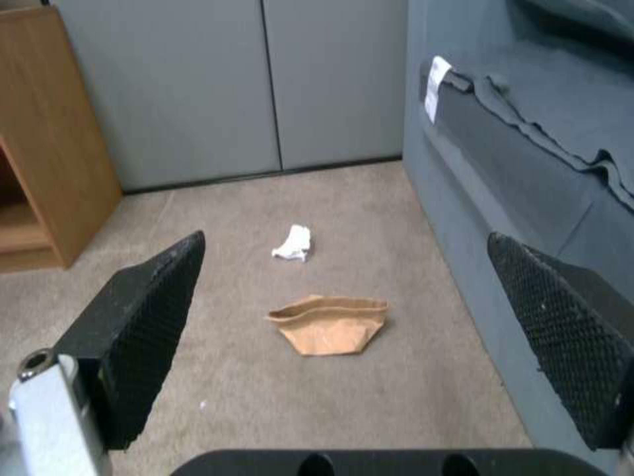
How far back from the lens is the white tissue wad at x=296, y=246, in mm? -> 808 millimetres
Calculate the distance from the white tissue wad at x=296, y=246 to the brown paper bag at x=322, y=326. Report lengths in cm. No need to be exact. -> 24 centimetres
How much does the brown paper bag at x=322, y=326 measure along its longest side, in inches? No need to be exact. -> 8 inches
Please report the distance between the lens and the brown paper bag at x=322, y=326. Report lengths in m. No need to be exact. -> 0.61 metres
